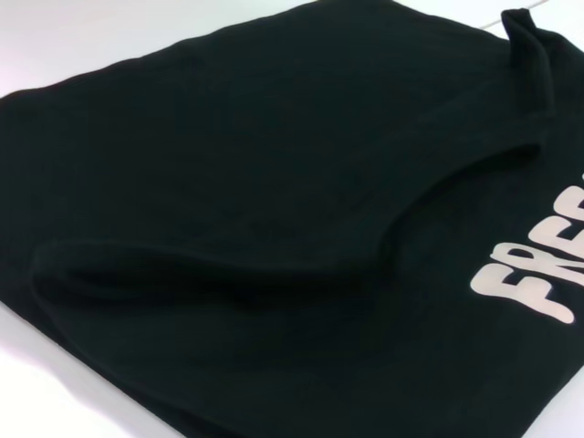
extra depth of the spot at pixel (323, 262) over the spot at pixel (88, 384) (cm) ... 5
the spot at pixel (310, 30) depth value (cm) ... 55
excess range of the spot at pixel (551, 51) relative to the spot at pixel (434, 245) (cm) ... 17
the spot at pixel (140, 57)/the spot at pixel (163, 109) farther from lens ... spot at pixel (140, 57)
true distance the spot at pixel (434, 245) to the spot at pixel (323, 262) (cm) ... 7
